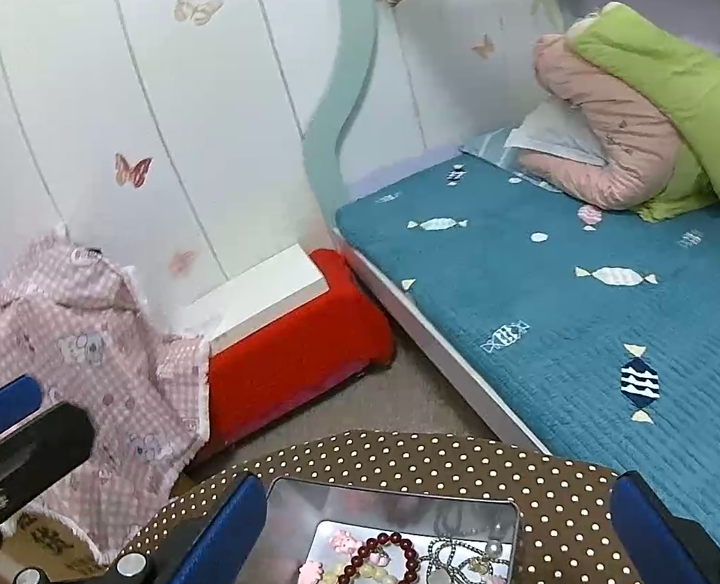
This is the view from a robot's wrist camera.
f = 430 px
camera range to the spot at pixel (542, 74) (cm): 103.7
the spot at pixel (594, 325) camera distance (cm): 68.9
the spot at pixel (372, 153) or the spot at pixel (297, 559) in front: spot at pixel (297, 559)
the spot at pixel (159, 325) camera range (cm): 115.6
